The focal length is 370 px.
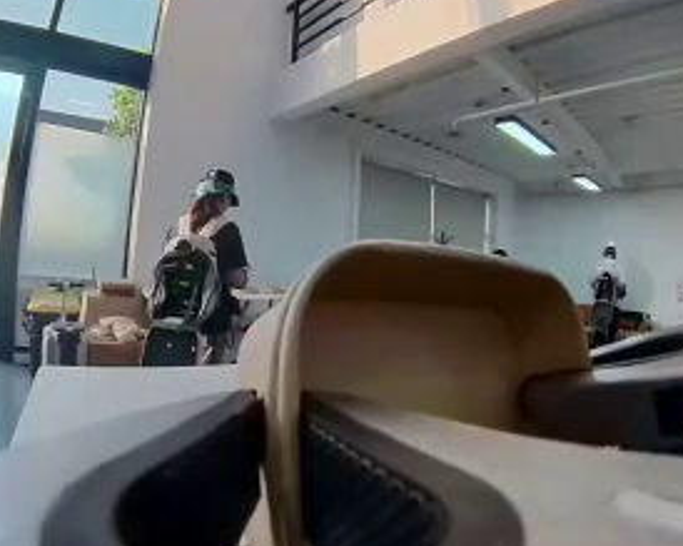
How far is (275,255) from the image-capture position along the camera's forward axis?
3.369 meters

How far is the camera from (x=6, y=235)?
2098 mm

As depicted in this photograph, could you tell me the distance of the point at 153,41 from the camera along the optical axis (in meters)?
2.569

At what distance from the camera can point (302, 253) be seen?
3.572m

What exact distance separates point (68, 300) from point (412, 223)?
3.871m

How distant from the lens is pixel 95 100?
2405mm

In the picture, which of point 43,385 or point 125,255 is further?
point 125,255

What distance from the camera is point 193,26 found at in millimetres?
2608

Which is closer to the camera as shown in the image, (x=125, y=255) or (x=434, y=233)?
(x=125, y=255)

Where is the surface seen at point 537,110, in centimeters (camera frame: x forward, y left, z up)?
(319.8, -186.6, 142.1)

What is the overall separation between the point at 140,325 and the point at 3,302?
116.0cm

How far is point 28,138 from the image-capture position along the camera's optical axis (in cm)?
209.6

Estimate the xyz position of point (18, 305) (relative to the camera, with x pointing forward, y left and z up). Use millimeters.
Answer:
(2222, 2384, -343)

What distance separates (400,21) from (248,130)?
5.282ft

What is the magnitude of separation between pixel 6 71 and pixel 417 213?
463.0 cm

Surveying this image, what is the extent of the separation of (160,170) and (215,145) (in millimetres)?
530

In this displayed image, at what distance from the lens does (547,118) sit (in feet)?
11.004

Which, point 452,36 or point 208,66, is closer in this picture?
point 452,36

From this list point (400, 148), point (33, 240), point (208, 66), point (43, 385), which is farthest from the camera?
point (400, 148)

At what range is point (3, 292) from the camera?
2.131m

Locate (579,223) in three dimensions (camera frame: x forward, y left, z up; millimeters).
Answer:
(5321, -3558, 629)

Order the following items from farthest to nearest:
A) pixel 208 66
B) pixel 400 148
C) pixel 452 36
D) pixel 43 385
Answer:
pixel 400 148
pixel 208 66
pixel 452 36
pixel 43 385

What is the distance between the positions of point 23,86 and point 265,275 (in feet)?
8.523
